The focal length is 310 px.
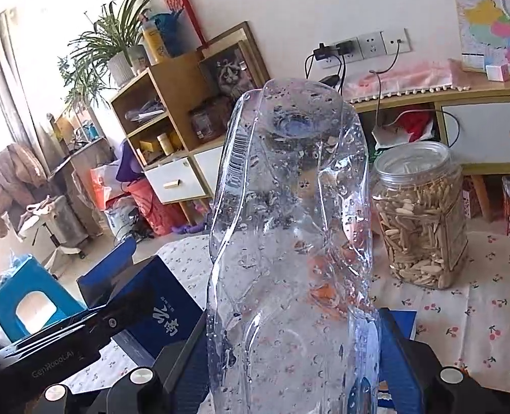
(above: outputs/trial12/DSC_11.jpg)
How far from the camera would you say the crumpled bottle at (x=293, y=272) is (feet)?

0.3ft

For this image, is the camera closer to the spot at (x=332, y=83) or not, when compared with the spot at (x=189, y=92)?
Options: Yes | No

Yes

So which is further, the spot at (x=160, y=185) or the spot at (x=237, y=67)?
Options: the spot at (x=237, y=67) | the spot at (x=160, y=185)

the spot at (x=160, y=185)

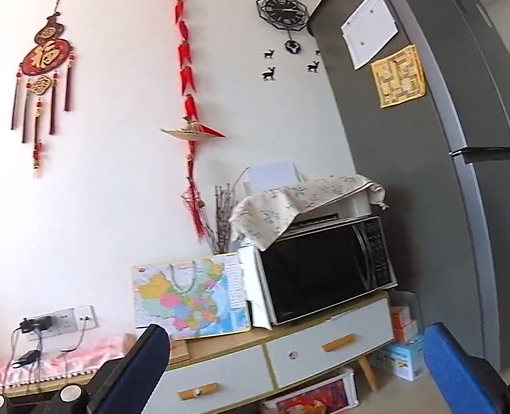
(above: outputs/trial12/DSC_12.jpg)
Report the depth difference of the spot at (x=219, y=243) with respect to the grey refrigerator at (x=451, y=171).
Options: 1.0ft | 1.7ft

1.0ft

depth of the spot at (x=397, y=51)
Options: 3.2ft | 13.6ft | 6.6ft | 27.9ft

3.2ft

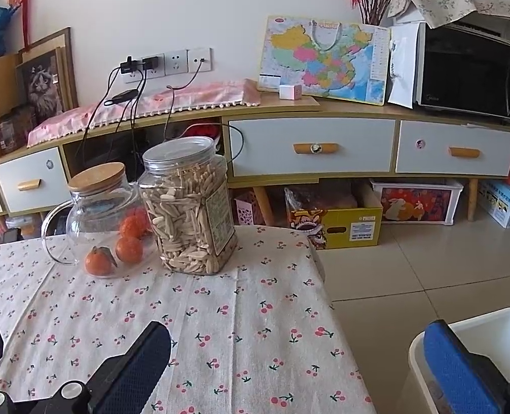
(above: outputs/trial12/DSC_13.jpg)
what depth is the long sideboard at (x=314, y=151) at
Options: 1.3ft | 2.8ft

2.8ft

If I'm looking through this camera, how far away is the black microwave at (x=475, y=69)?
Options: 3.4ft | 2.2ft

2.2ft

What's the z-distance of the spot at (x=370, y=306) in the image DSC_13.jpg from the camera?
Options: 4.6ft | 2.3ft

2.3ft

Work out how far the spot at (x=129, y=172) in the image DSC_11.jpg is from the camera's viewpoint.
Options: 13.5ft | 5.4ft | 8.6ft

5.4ft

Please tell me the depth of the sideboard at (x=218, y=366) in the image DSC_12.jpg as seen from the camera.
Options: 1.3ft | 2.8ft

2.8ft

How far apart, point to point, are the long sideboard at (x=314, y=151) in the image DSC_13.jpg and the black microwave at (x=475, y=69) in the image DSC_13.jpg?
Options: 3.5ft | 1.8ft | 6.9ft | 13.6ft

1.8ft

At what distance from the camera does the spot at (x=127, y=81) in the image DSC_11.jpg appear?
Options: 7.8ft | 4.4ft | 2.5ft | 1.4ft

4.4ft

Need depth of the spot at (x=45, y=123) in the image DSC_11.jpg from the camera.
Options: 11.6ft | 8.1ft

8.1ft

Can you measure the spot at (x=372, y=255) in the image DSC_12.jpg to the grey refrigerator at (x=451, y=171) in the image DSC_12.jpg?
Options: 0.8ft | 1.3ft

1.3ft

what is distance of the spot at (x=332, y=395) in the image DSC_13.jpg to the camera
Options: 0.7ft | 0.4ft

0.7ft

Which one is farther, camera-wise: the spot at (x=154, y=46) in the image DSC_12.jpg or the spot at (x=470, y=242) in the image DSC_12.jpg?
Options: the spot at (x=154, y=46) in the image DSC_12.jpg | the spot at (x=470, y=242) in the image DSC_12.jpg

the spot at (x=154, y=46) in the image DSC_12.jpg

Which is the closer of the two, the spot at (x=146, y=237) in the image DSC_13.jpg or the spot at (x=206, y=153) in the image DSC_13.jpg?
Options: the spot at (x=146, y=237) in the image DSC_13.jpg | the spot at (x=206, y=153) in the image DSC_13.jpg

the spot at (x=206, y=153) in the image DSC_13.jpg

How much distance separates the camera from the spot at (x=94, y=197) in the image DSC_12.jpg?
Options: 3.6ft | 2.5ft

3.6ft

